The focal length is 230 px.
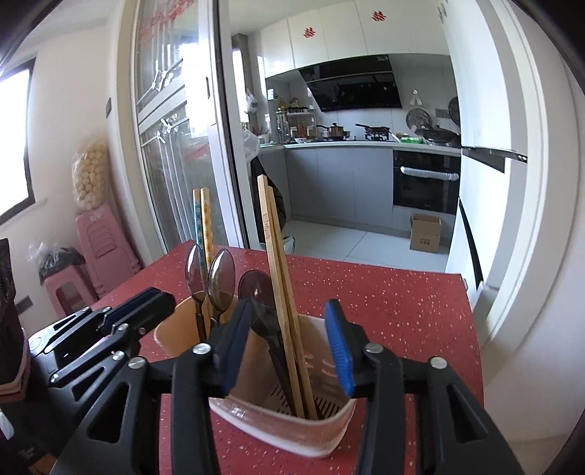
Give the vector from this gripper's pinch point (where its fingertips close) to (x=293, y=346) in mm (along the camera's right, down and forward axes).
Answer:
(4, 35, 26)

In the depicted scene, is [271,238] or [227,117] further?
[227,117]

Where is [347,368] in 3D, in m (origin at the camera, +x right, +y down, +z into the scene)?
(0.022, 0.043, 0.072)

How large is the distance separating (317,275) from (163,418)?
0.363 meters

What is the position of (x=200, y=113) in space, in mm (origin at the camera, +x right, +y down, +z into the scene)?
(-238, -378, 508)

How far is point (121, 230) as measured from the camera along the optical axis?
1180 millimetres

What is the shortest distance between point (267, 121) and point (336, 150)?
913 mm

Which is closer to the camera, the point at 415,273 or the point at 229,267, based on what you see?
the point at 229,267

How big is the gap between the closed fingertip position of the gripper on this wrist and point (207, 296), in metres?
0.088

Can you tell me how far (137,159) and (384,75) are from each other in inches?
77.83

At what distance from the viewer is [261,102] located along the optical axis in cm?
203.3

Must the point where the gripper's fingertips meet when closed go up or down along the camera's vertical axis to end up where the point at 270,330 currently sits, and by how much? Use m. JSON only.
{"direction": "down", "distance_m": 0.023}

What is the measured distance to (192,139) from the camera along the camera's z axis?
1.974ft

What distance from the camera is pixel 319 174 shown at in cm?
193.0

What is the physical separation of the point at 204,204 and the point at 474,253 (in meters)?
0.683

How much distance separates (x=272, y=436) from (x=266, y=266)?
1.249ft

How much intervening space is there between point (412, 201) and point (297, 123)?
4.933 ft

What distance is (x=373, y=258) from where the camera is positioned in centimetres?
149.9

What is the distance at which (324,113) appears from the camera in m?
2.057

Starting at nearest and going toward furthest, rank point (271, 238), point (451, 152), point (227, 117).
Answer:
point (271, 238), point (227, 117), point (451, 152)

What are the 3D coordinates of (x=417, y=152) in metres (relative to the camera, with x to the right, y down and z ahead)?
(0.966, -0.713, 1.341)

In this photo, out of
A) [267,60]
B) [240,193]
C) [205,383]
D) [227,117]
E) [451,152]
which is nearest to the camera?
[205,383]

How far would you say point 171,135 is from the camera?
2.094 ft

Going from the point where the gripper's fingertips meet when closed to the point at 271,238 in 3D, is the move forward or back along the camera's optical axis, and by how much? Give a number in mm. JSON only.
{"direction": "forward", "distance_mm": 39}

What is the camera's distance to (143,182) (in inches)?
36.46

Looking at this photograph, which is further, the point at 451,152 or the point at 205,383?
the point at 451,152

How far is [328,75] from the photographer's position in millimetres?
1621
